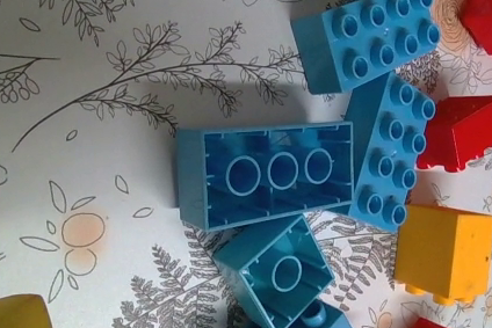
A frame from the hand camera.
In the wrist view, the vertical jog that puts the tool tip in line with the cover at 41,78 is 3.2 cm up.
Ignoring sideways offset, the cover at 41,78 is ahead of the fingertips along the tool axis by 5.8 cm.
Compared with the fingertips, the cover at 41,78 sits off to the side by 6.8 cm left.
